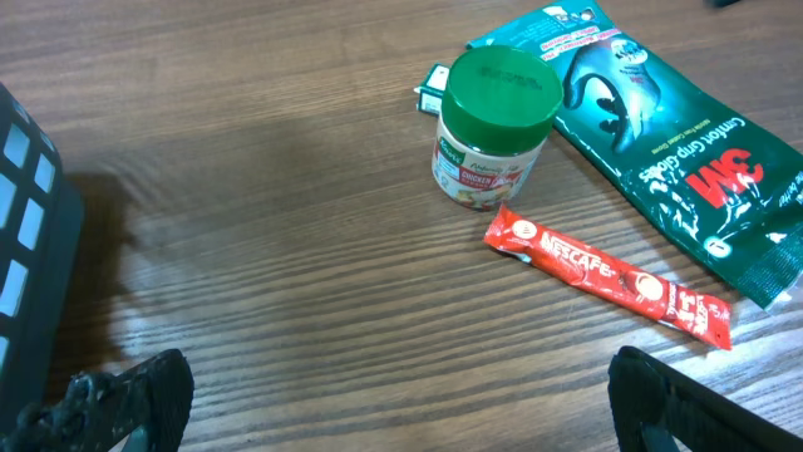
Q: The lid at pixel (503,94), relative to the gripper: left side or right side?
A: right
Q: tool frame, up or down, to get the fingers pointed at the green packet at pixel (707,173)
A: down
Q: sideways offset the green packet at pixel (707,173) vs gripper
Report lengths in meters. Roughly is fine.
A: right 0.22 meters
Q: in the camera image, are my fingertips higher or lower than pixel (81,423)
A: higher
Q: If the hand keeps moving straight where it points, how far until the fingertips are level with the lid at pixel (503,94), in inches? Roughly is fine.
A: 6 inches
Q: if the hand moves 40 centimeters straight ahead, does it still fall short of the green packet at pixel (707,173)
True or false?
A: false
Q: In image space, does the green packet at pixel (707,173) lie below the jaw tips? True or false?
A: false
